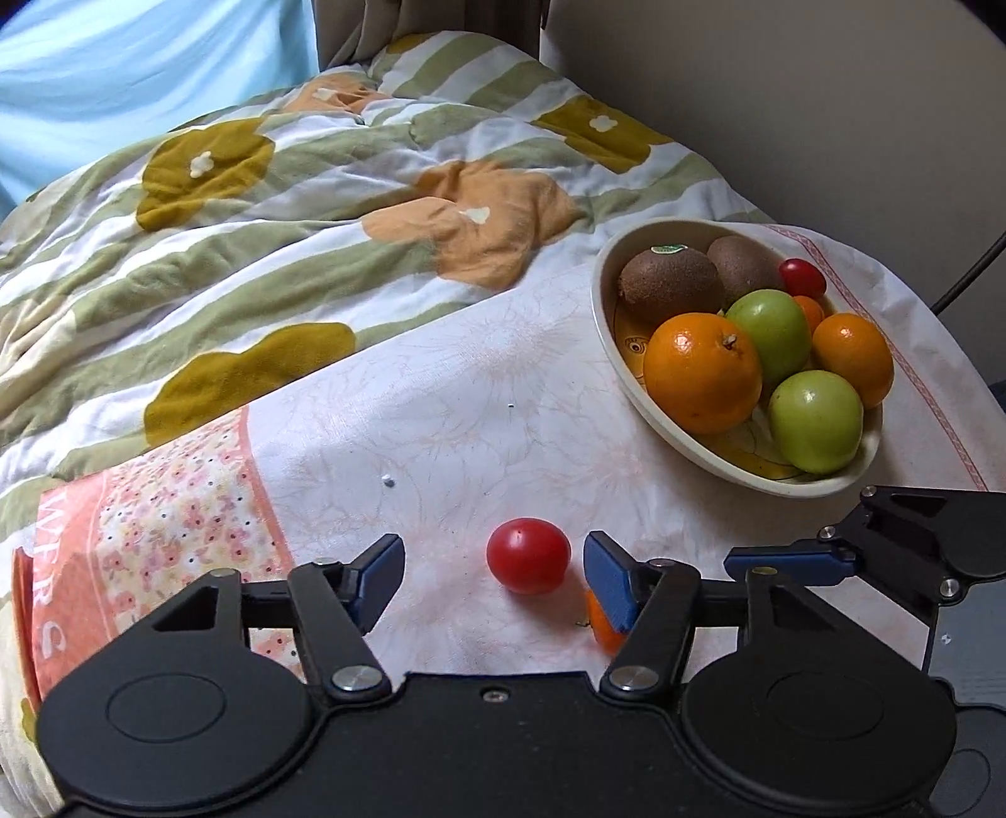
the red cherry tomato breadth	34mm
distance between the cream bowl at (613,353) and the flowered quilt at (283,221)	545mm
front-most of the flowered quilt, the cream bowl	the cream bowl
